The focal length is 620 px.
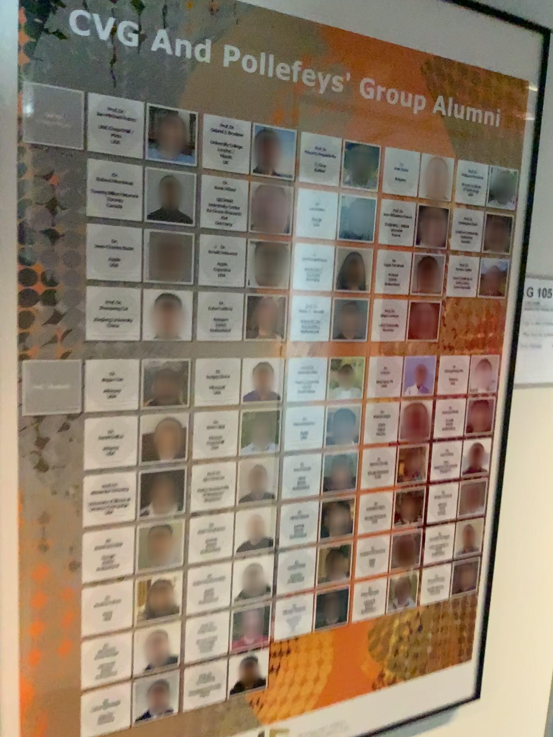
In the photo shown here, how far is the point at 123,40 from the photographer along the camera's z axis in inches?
30.6

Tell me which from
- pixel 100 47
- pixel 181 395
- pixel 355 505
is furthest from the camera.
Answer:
pixel 355 505

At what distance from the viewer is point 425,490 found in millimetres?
1126

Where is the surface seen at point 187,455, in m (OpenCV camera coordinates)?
(-0.13, 0.13, 0.90)

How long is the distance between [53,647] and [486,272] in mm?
920

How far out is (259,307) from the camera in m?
0.92

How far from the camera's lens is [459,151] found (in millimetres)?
1054

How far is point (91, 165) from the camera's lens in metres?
0.78

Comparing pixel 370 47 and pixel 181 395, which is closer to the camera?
pixel 181 395

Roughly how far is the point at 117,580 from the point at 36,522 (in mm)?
149

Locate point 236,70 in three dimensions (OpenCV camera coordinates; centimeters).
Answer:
(-6, -41, 85)

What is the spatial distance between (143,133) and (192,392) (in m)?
0.36

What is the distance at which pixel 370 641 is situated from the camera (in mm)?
1113

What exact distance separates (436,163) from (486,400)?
1.47 ft

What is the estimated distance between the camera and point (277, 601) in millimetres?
1012

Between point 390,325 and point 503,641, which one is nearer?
point 390,325

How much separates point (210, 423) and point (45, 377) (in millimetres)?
243

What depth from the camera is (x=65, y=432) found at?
0.81 metres

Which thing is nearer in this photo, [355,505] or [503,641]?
[355,505]

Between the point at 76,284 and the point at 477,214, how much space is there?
70cm

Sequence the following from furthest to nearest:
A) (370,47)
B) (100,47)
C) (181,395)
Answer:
(370,47) → (181,395) → (100,47)

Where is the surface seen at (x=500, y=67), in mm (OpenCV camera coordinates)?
(390, -524, 1070)

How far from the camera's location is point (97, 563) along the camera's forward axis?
862 mm
